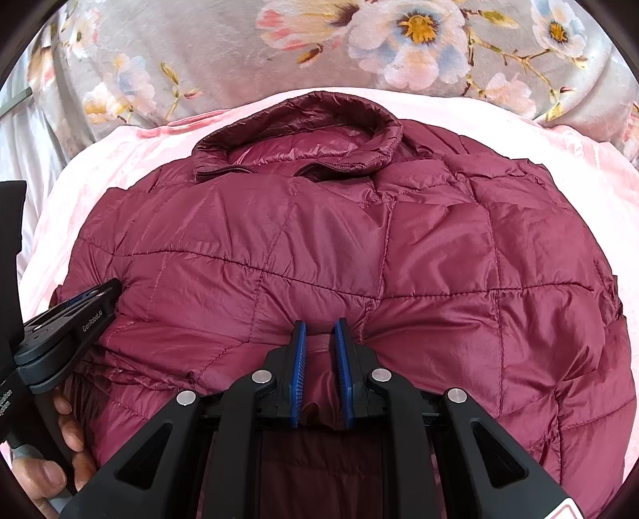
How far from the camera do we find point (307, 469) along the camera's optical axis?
76 mm

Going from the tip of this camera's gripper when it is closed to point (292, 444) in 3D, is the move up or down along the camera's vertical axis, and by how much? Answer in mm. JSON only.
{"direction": "down", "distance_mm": 36}

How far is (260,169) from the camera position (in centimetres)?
23.5

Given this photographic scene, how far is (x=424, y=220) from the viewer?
0.13 meters

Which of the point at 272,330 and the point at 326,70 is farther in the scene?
the point at 326,70

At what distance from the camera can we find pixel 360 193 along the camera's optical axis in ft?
0.54

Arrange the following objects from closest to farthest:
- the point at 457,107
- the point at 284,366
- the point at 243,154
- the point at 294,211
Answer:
the point at 284,366, the point at 294,211, the point at 243,154, the point at 457,107

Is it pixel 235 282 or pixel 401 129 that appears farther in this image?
pixel 401 129

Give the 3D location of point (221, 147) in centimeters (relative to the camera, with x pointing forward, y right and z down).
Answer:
(26.5, -12.4, -14.9)

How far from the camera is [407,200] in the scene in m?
0.15

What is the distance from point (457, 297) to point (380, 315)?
0.126ft

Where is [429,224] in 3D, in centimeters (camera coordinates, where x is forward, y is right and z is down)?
(13.1, 6.2, -2.5)

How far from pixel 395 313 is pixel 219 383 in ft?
0.28

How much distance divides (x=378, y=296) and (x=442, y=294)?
3.1 cm

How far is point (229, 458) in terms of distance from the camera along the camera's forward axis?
43 millimetres

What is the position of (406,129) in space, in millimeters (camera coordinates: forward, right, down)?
(212, 87, -141)

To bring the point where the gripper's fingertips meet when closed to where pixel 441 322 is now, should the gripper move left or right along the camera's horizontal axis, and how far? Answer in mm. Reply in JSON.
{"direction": "right", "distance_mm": 52}

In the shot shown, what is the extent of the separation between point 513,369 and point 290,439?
0.10m

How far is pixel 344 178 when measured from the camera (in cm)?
17.7

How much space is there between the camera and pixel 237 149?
27.5 cm

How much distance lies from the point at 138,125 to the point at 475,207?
708 millimetres

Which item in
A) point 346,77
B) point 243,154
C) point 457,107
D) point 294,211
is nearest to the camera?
point 294,211

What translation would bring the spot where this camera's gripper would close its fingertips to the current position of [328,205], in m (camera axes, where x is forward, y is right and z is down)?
(0.011, 0.003, -0.073)

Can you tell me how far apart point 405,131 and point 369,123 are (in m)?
0.04

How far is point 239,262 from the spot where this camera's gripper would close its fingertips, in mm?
60

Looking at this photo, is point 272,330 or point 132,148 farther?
point 132,148

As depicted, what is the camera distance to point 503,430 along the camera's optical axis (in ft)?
0.15
